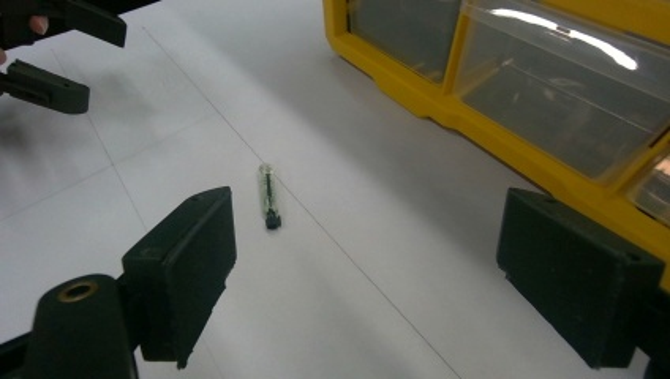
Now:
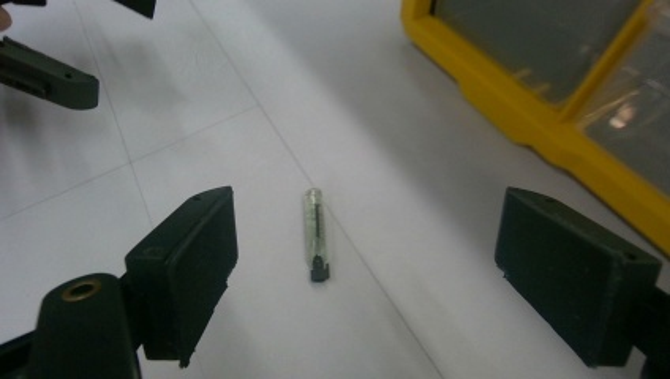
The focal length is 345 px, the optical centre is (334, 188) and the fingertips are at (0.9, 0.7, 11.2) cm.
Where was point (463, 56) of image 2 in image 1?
[375, 59]
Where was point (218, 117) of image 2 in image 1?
[186, 124]
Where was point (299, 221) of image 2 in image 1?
[255, 189]
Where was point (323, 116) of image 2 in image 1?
[270, 114]
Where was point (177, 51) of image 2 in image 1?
[146, 77]
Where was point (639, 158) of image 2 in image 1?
[500, 113]
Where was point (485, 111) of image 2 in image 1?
[397, 98]
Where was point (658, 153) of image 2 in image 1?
[509, 107]
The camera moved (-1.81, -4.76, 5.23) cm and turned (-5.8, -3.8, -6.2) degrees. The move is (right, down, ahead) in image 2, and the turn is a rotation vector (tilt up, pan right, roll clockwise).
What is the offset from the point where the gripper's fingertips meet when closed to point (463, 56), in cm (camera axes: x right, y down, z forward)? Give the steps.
Same point in image 1: (375, 59)
Lens distortion: small
With the camera's turn undone = (375, 59) rotated by (5.8, 3.8, 6.2) degrees = (417, 23)
Parallax in x = 417 - 463 = -46 px
Pixels from centre = 417 - 334 = 83 px
Depth = (focal length * move right - pixels from centre * move ahead) / parallax = (345 * (-1.81) - 83 * 5.23) / (-46) = (-624.45 - 434.09) / (-46) = -1058.54 / (-46) = 23.0 cm
Right of the camera = (x - centre x) * depth / focal length = (463 - 334) * 23.0 / 345 = 8.6 cm
Down from the camera = (y - centre y) * depth / focal length = (56 - 188) * 23.0 / 345 = -8.8 cm
From the fingertips = (right, down, depth) - fingertips = (8.6, -8.8, 23.0) - (0.9, 0.7, 11.2) = (7.7, -9.5, 11.8) cm
Would the fingertips close on that exact spot? no
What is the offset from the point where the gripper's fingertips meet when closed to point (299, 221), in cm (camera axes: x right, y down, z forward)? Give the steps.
Same point in image 1: (255, 189)
Lens distortion: small
With the camera's turn undone = (255, 189) rotated by (5.8, 3.8, 6.2) degrees = (281, 147)
Parallax in y = 147 - 221 = -74 px
Pixels from centre = 147 - 188 = -41 px
Depth = (focal length * move down - pixels from centre * move ahead) / parallax = (345 * (-4.76) - (-41) * 5.23) / (-74) = (-1642.2 - (-214.43)) / (-74) = -1427.77 / (-74) = 19.3 cm
Right of the camera = (x - centre x) * depth / focal length = (299 - 334) * 19.3 / 345 = -2.0 cm
Down from the camera = (y - centre y) * depth / focal length = (221 - 188) * 19.3 / 345 = 1.8 cm
From the fingertips = (right, down, depth) - fingertips = (-2.0, 1.8, 19.3) - (0.9, 0.7, 11.2) = (-2.9, 1.1, 8.1) cm
Would the fingertips close on that exact spot? no
